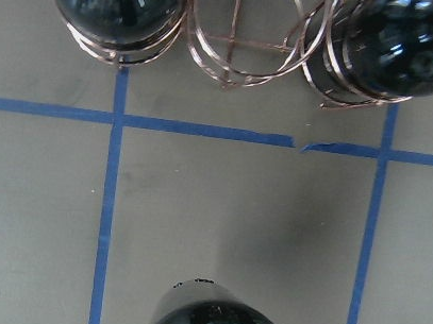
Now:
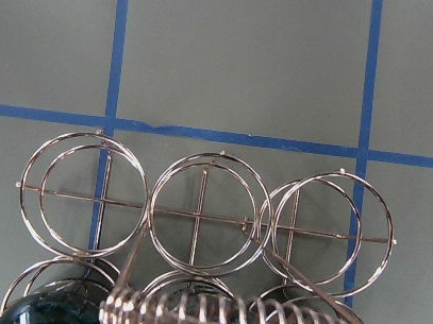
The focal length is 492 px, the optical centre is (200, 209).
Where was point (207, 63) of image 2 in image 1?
out of view
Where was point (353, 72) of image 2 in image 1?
out of view
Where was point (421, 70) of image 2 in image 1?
out of view
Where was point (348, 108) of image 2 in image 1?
out of view
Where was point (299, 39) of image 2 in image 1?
out of view
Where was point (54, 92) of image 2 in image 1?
out of view
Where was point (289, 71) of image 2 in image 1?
out of view
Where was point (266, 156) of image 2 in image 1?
out of view
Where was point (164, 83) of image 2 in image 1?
out of view
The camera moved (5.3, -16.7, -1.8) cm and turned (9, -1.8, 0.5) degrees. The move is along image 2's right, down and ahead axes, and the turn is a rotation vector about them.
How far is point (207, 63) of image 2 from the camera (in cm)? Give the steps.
Match in image 1: out of view, so can't triangulate
Depth ≈ 45.1 cm
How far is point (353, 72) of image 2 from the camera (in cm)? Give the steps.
Match in image 1: out of view, so can't triangulate
Depth ≈ 45.9 cm
